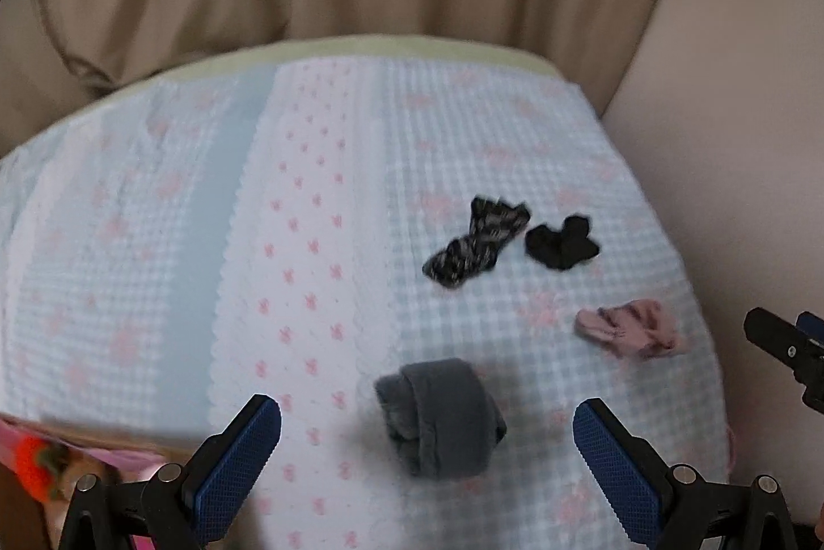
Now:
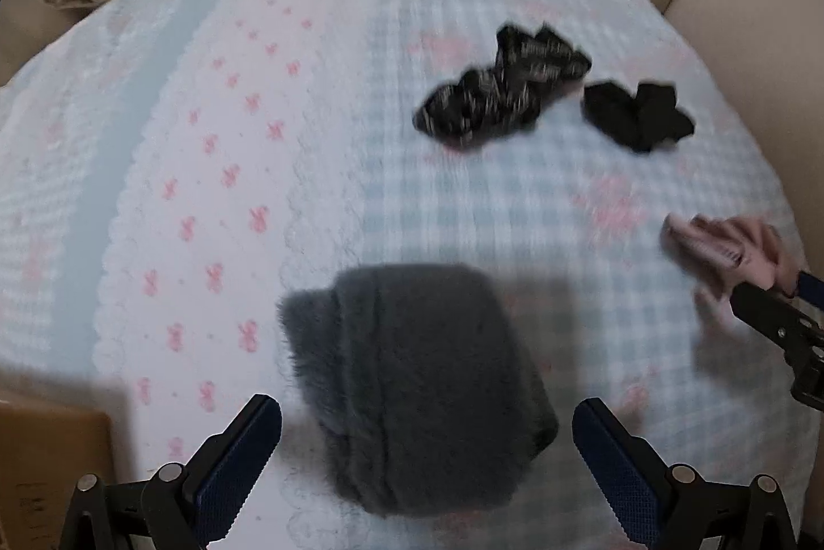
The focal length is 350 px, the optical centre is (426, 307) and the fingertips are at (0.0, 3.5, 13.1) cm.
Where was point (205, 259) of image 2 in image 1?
[303, 355]
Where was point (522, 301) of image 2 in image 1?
[488, 372]
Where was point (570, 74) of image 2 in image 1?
[517, 226]
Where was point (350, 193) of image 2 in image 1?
[391, 317]
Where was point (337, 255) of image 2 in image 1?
[389, 353]
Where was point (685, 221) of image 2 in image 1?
[591, 312]
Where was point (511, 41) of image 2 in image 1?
[479, 213]
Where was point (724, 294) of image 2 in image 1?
[623, 354]
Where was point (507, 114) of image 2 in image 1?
[477, 266]
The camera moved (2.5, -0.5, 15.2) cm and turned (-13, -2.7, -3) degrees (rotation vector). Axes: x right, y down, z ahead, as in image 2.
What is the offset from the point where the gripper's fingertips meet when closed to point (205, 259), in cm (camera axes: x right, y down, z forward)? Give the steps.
Same point in image 1: (303, 355)
Lens distortion: too large to triangulate
Estimated depth ≈ 16.9 cm
Right of the camera ≈ -12.6 cm
Down from the camera ≈ -2.8 cm
From the fingertips = (right, down, depth) - fingertips = (-12.6, -2.8, 16.9) - (0.0, 3.5, 13.1) = (-12.6, -6.3, 3.8) cm
Between the fingers? no
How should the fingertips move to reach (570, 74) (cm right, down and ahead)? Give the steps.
Same point in image 1: (517, 226)
Lens distortion: too large to triangulate
Estimated depth ≈ 19.0 cm
Right of the camera ≈ 10.1 cm
Down from the camera ≈ -16.3 cm
From the fingertips = (right, down, depth) - fingertips = (10.1, -16.3, 19.0) - (0.0, 3.5, 13.1) = (10.1, -19.8, 5.9) cm
Between the fingers? no
